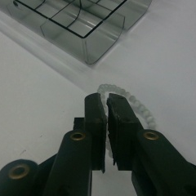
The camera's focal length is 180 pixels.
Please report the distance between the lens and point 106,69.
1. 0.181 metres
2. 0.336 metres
1

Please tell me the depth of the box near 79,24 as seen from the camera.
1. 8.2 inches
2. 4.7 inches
1

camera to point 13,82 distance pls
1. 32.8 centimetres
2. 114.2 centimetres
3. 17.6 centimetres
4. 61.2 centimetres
3

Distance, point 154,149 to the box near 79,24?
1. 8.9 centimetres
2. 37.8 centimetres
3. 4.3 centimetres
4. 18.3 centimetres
4

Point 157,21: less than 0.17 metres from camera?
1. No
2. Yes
1

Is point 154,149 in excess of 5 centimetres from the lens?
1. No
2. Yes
2

